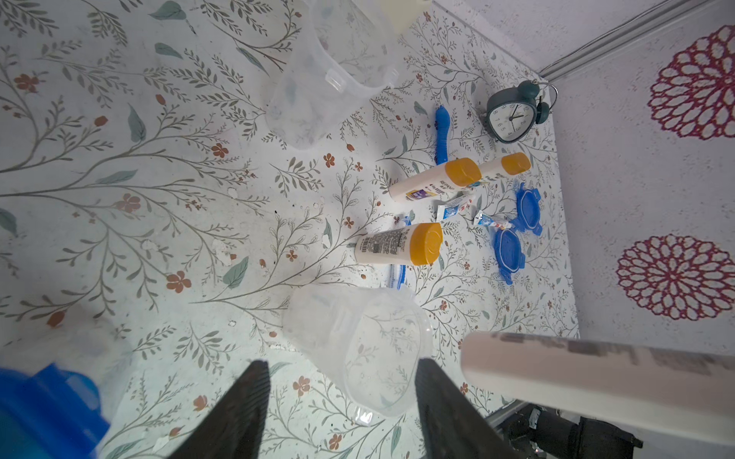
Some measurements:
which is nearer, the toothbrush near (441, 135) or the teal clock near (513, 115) The toothbrush
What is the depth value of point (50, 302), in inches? 7.5 in
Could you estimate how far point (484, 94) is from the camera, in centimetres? 51.5 cm
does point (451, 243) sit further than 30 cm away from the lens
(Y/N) Y
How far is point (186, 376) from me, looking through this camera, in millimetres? 229 mm
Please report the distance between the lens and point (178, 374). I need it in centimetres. 22.6 cm
